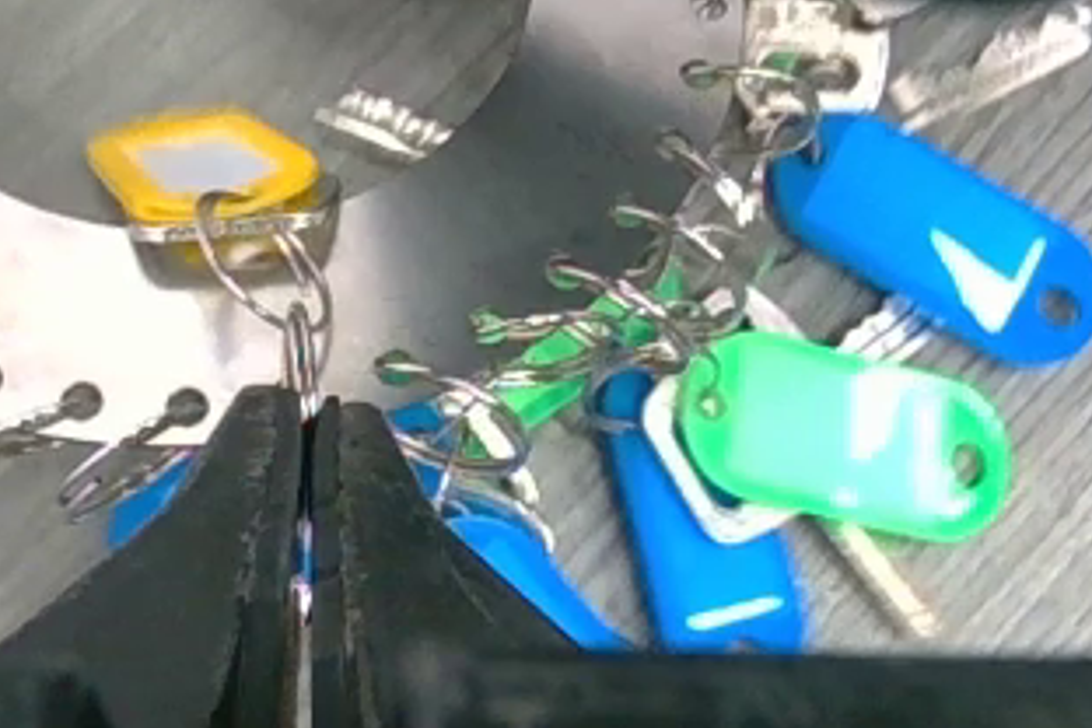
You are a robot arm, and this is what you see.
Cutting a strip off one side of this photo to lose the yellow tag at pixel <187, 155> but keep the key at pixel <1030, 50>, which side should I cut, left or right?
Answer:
left
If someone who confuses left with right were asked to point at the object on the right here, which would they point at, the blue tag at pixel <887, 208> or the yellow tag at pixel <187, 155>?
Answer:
the yellow tag
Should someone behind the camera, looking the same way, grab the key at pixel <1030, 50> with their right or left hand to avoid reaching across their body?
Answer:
right
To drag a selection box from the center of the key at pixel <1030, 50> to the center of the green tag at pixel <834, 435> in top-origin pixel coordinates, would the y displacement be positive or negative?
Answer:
positive
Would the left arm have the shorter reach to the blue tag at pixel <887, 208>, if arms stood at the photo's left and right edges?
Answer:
no
